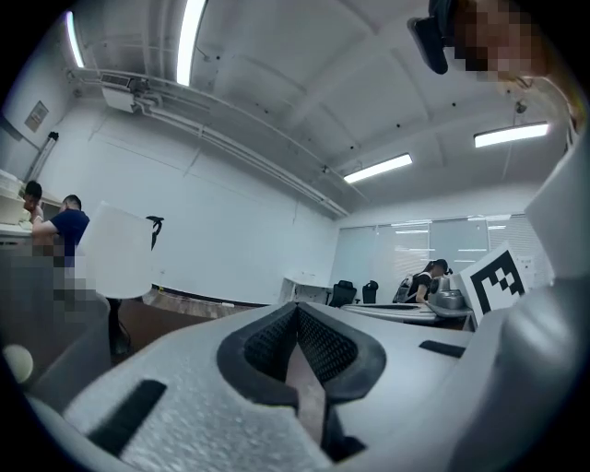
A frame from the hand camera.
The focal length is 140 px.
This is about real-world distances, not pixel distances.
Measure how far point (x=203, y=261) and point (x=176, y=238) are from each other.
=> 0.61 metres
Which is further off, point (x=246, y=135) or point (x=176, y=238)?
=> point (x=246, y=135)
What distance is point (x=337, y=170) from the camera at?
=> 3.11 metres
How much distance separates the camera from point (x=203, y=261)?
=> 2.18 metres
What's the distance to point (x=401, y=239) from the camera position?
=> 2.40 metres
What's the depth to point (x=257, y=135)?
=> 2.51 metres
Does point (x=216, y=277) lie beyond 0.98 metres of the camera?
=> yes
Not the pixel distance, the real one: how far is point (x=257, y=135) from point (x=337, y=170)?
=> 1.99 metres
